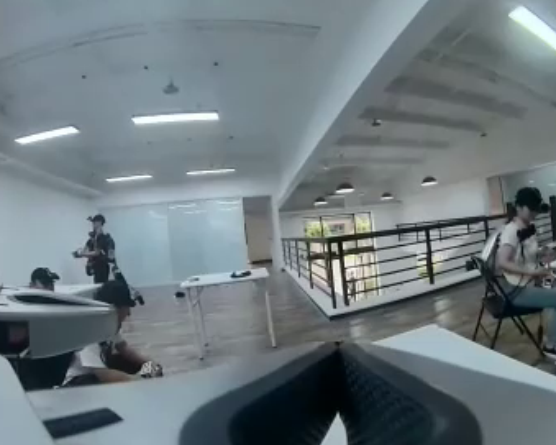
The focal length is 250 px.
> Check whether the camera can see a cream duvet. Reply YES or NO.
NO.
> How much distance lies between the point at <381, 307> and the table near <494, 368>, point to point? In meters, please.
Around 2.48 m.
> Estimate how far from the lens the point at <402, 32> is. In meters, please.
Around 0.91 m.
